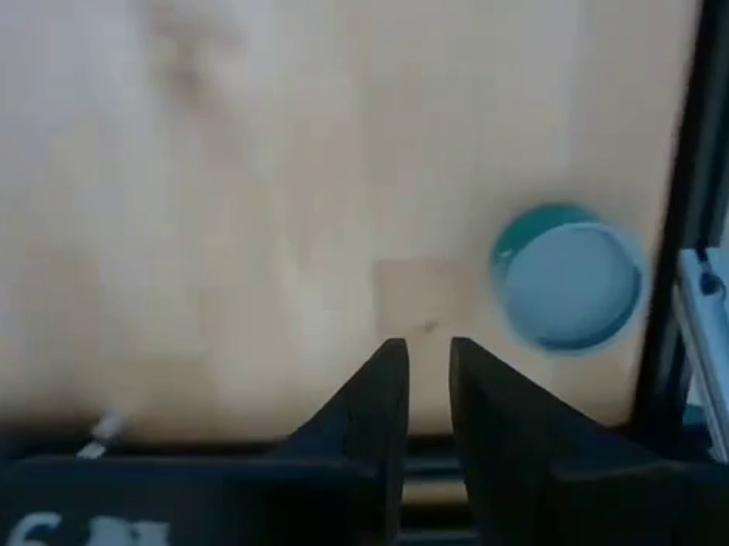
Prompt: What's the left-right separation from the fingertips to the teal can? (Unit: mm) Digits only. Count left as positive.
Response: -74

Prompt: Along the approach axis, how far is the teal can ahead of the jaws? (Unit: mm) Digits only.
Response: 114

